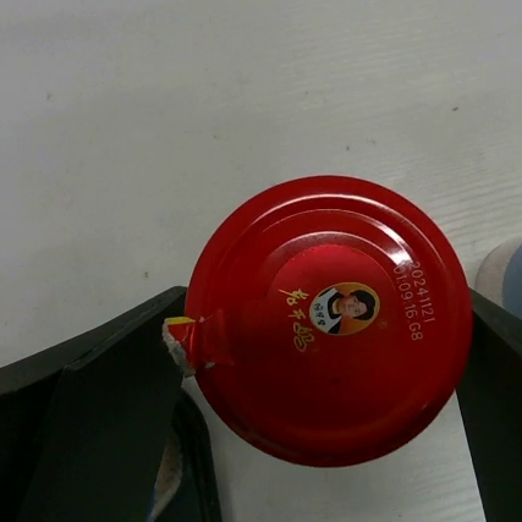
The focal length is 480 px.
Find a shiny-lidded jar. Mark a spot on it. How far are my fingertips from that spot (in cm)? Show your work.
Where the fingertips would meet: at (316, 295), depth: about 14.9 cm
Shiny-lidded jar: at (323, 338), depth: about 10.7 cm
Forward = object depth - fingertip depth = 10.7 - 14.9 = -4.2 cm
Right of the fingertips: about 0.3 cm
Down from the fingertips: about 0.4 cm
Distance = sqrt(forward^2 + right^2 + down^2) = sqrt((-4.2)^2 + 0.3^2 + 0.4^2) = 4.2 cm
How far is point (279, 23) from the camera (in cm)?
26.2
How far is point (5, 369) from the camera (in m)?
0.09
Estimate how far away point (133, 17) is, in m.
0.26
